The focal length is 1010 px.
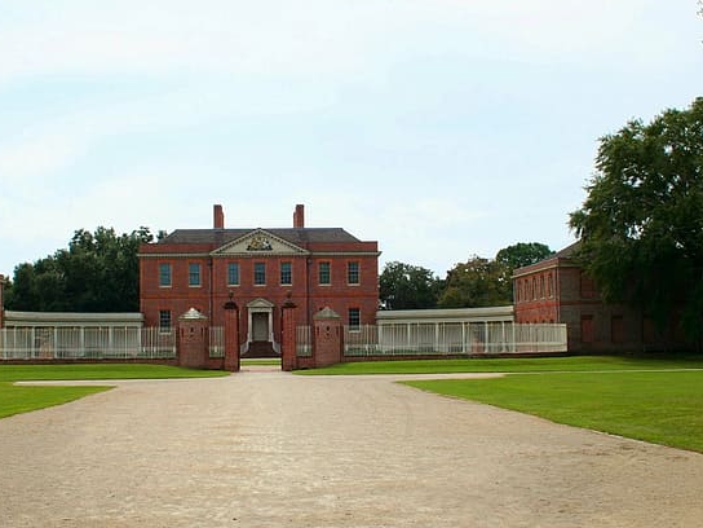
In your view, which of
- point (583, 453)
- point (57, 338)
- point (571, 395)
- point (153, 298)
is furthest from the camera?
point (153, 298)

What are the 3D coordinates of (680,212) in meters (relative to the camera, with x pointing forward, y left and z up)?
(52.43, -16.39, 2.57)

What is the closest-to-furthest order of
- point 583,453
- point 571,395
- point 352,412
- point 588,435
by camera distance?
point 583,453, point 588,435, point 352,412, point 571,395

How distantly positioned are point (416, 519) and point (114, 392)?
1998 cm

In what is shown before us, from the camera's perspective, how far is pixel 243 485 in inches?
389

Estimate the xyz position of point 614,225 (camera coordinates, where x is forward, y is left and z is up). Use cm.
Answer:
(5503, -1382, 202)

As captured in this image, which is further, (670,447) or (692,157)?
(692,157)

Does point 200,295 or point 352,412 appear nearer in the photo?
point 352,412

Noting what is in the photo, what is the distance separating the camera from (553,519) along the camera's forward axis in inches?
324

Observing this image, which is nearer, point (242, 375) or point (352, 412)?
point (352, 412)

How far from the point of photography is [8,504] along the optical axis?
28.6ft

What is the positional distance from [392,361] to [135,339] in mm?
12605

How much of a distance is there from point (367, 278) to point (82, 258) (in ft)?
80.3

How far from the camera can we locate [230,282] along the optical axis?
6737 cm

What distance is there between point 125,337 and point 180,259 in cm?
1808

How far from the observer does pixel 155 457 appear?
39.7 ft

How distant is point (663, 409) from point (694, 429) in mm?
3415

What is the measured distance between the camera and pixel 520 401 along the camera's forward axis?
22.1 meters

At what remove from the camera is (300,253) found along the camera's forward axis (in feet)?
221

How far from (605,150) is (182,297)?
2850cm

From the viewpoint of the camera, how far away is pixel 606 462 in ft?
38.5

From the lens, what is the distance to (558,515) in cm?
840

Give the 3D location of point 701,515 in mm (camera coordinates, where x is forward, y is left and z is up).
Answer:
(8347, -2761, -1995)
